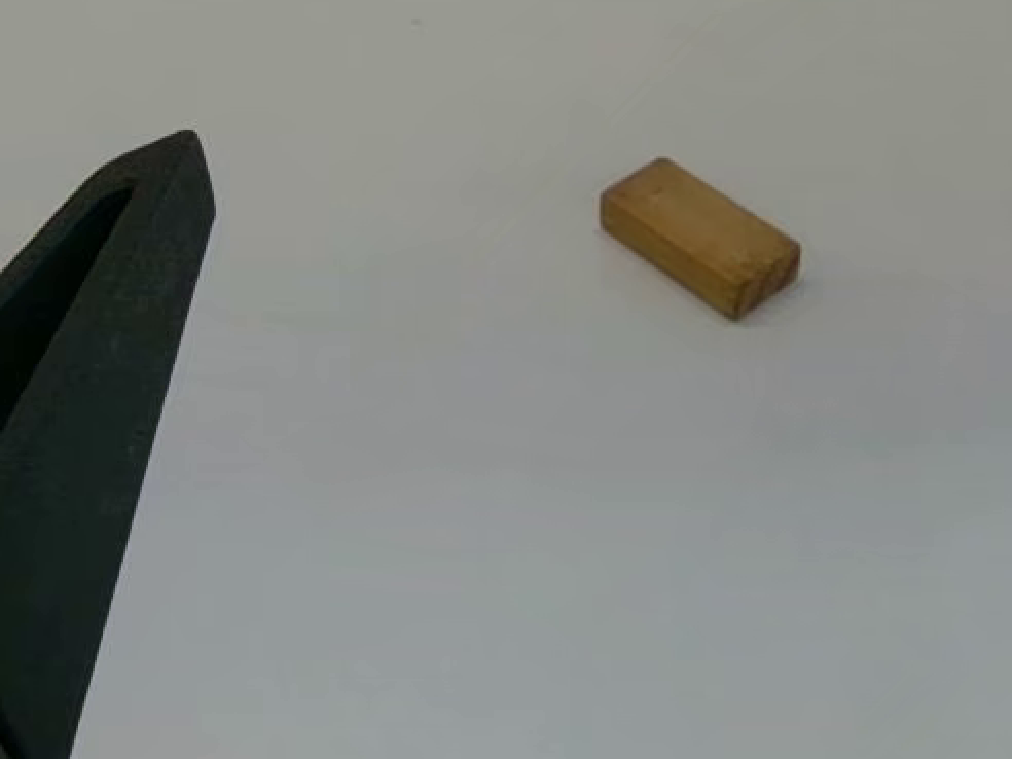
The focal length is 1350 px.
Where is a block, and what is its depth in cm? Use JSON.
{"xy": [679, 223], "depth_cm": 40.2}
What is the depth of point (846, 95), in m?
0.48
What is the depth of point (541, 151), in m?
0.46
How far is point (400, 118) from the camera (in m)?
0.47
